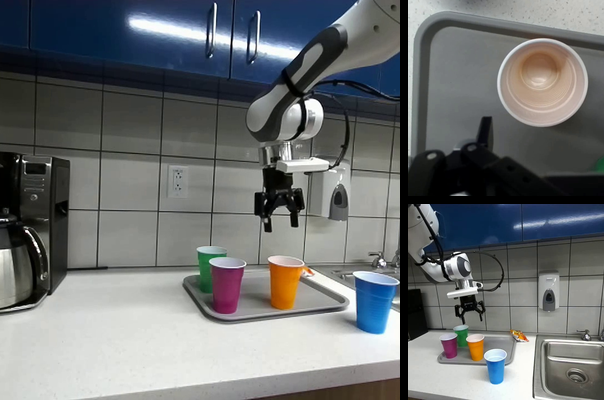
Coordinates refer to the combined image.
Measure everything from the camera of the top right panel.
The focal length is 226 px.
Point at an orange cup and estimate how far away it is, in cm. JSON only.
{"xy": [543, 88], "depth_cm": 34.7}
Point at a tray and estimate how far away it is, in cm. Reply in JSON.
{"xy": [459, 76], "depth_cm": 36.3}
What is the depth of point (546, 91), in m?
0.341
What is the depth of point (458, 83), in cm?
36.7
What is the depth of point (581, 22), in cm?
32.6
